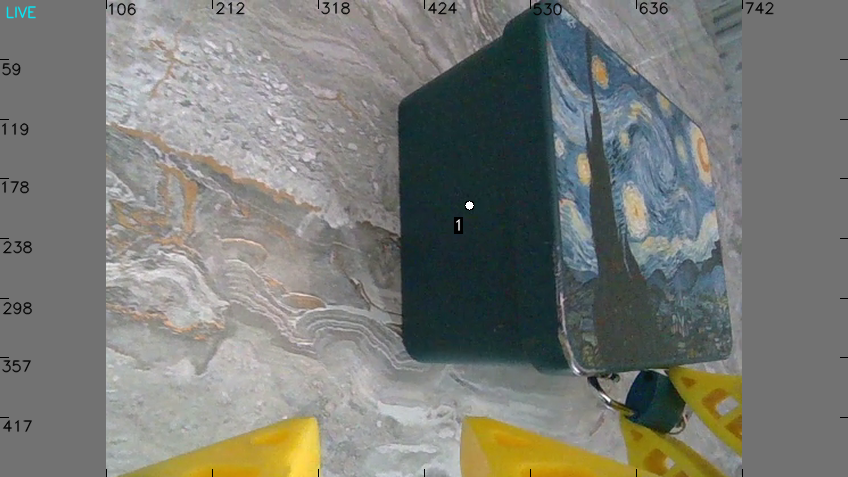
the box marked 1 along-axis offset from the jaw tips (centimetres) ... 9.0
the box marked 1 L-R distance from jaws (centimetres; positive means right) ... 2.9
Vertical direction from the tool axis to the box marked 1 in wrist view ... up
